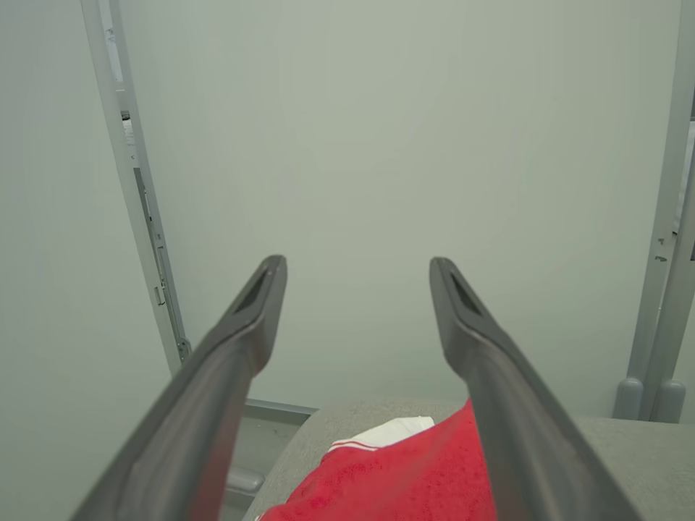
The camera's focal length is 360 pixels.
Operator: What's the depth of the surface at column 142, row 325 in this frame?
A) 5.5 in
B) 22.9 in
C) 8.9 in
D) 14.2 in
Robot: B
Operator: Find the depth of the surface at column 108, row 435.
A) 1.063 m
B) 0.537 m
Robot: B
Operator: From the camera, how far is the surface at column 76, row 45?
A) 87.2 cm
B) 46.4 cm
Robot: B
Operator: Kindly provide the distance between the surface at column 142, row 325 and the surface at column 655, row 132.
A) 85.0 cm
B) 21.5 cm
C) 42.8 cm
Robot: A
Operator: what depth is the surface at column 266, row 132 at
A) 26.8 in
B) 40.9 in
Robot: A
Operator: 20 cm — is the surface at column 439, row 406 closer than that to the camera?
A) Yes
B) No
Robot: B
